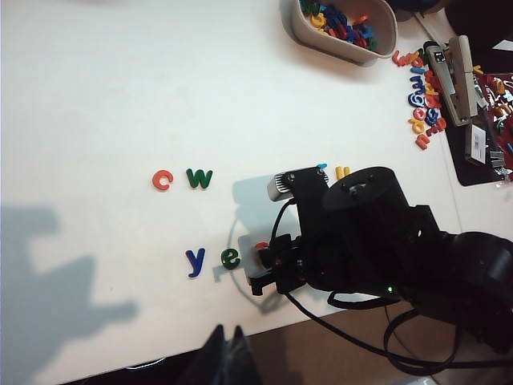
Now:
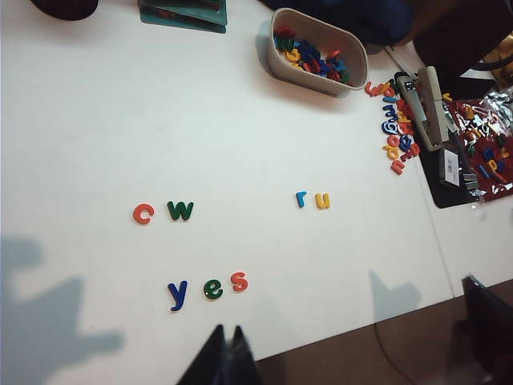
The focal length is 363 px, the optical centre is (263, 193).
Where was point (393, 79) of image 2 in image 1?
[422, 48]
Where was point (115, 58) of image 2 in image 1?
[135, 17]
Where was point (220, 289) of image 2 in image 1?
[237, 258]
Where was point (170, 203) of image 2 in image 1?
[189, 170]
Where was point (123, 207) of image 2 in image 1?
[142, 173]
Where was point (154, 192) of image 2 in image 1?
[173, 159]
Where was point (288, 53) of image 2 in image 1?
[313, 17]
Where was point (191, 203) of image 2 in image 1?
[211, 171]
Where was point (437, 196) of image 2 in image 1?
[461, 173]
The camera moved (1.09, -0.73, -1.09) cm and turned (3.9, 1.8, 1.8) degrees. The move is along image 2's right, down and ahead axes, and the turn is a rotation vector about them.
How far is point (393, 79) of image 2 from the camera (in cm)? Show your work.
In image 1: (422, 48)
Lens distortion: small
Without the rotation = (422, 48) rotated by (-3.9, -1.8, -1.8) degrees = (401, 73)
Parallax in x = 401 - 393 = 8 px, too small to triangulate
Depth ~ 73.3 cm
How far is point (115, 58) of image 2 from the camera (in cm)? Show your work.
In image 1: (135, 17)
Lens distortion: small
Without the rotation = (135, 17) rotated by (-3.9, -1.8, -1.8) degrees = (121, 49)
Parallax in y = 49 - 58 = -9 px, too small to triangulate
Depth ~ 48.6 cm
